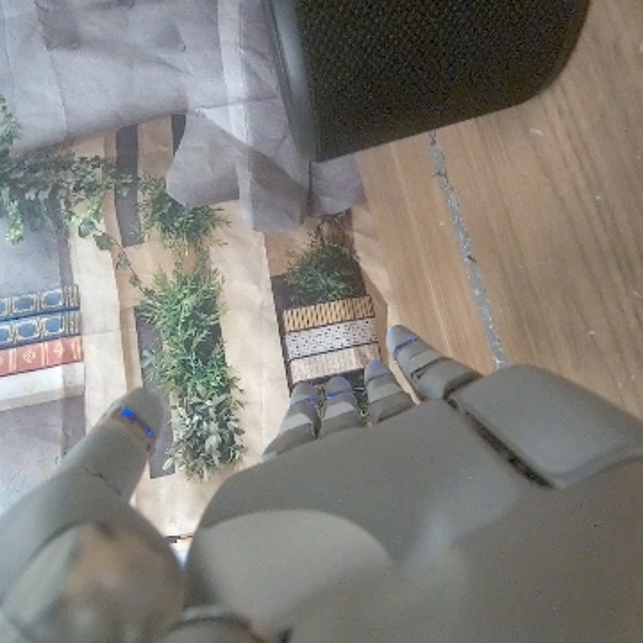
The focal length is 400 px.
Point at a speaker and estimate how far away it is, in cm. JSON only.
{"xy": [395, 68], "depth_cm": 13.8}
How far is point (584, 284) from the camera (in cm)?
16.8
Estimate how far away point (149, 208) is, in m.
0.53
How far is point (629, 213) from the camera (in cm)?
13.7
